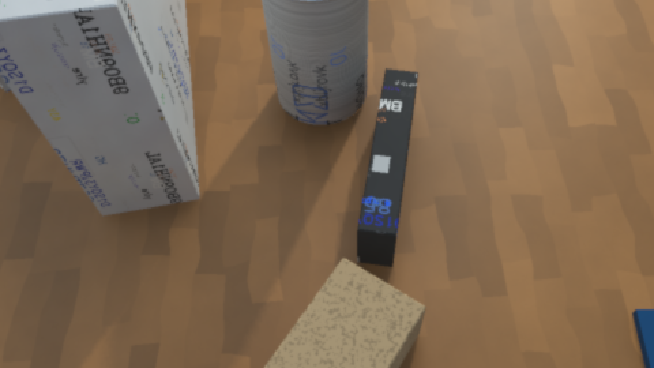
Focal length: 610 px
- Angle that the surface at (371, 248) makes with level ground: 90 degrees
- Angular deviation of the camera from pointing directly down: 32 degrees
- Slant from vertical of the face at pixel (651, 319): 90 degrees
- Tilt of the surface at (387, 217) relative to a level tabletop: 0 degrees
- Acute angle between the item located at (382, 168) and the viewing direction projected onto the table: 14 degrees
